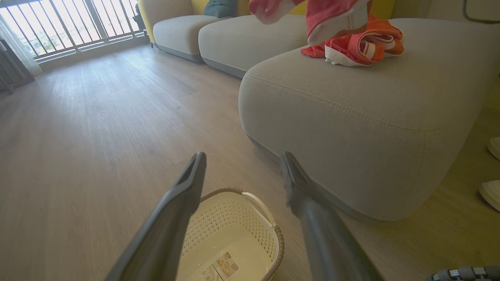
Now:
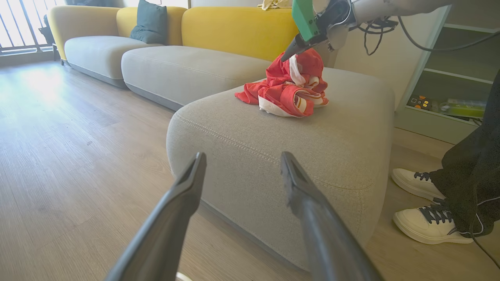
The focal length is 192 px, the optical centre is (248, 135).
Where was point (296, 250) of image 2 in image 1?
[353, 191]
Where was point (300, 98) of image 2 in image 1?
[368, 43]
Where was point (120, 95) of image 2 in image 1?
[198, 69]
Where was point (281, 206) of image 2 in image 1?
[339, 147]
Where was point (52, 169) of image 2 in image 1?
[155, 125]
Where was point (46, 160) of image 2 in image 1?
[150, 119]
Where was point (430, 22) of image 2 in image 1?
out of view
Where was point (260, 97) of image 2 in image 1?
[326, 47]
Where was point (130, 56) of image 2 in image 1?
[205, 30]
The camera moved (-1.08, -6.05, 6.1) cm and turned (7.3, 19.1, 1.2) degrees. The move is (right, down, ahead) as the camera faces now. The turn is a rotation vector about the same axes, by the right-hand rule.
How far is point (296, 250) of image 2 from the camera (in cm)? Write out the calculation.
Same point in image 1: (353, 191)
Lens distortion: small
Without the rotation = (353, 191) rotated by (-7.3, -19.1, -1.2) degrees = (284, 209)
Parallax in y = 209 - 250 = -41 px
Pixels from centre = 209 - 135 = 74 px
Depth = (focal length * move down - pixels from centre * move ahead) / parallax = (192 * (-6.05) - 74 * 6.1) / (-41) = (-1161.6 - 451.4) / (-41) = -1613 / (-41) = 39.3 cm
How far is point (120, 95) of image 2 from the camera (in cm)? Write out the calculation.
Same point in image 1: (198, 69)
Lens distortion: small
Without the rotation = (198, 69) rotated by (-7.3, -19.1, -1.2) degrees = (122, 89)
Parallax in y = 89 - 95 = -6 px, too small to triangulate
Estimated depth: about 147.7 cm
